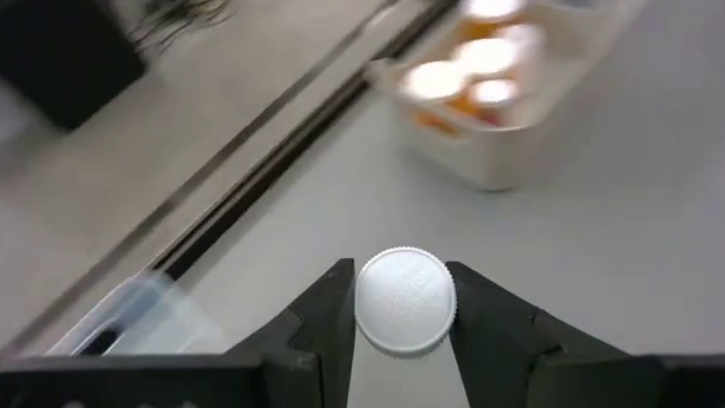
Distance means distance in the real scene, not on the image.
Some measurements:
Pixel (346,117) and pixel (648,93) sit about 27.8cm from each other.
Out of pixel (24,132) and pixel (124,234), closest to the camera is pixel (124,234).
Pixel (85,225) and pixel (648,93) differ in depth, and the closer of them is pixel (648,93).
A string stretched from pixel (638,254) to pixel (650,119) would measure 13.2cm.
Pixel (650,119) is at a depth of 31.8cm.
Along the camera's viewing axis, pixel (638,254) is 26.0cm out.
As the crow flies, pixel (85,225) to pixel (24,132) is 101.1cm.
